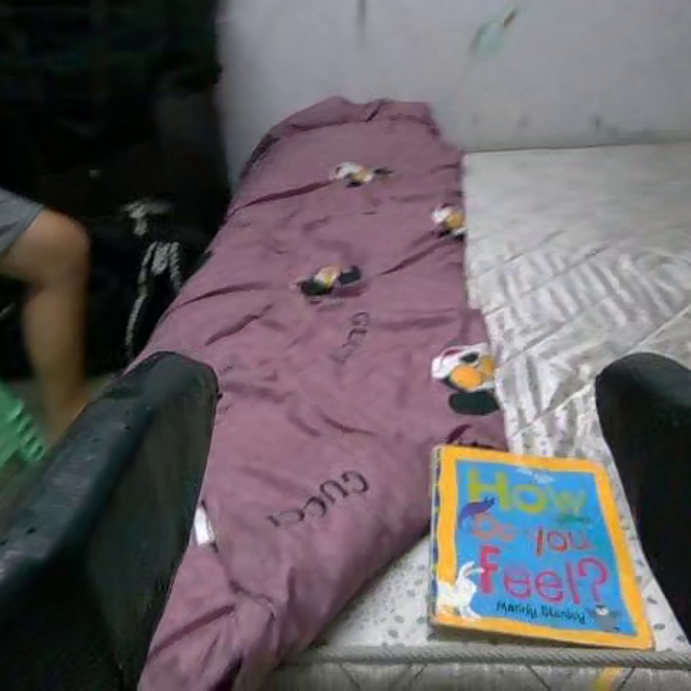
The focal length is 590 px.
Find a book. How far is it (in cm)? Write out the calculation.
Position in the image: (530, 547)
Opposite edges: (431, 535), (629, 557)
Apparent span = √((629 - 431)² + (557 - 535)²) = 199 px
True span ≈ 15.8 cm
Distance = focal length × true span / apparent span = 590 × 15.8 / 199 = 46.8 cm
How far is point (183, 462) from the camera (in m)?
0.085
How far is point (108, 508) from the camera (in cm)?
6.0
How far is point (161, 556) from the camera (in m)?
0.076
